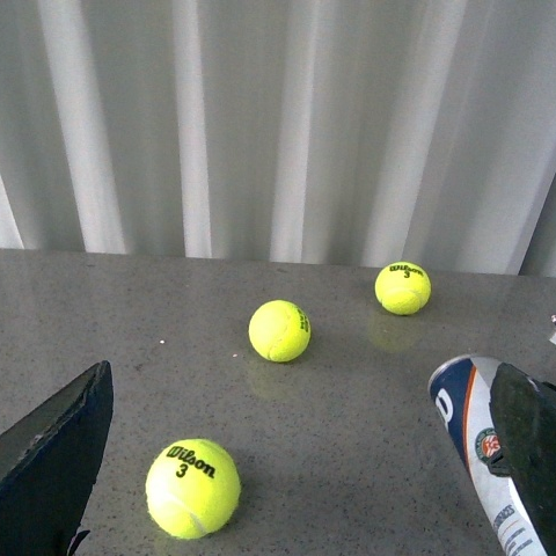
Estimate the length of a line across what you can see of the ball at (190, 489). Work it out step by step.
Physical size ~ 6.6 cm
Opposite edges: (146, 489), (240, 489)
Apparent size = 240 - 146 = 94 px
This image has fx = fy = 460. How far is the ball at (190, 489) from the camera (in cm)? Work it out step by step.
Distance = focal length * physical size / apparent size = 460 * 6.6 / 94 = 32.3 cm
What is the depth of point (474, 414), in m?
0.325
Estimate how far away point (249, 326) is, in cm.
51.5
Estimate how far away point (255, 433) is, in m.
0.426
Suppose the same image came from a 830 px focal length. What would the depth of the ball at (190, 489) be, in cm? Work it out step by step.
Distance = focal length * physical size / apparent size = 830 * 6.6 / 94 = 58.3 cm
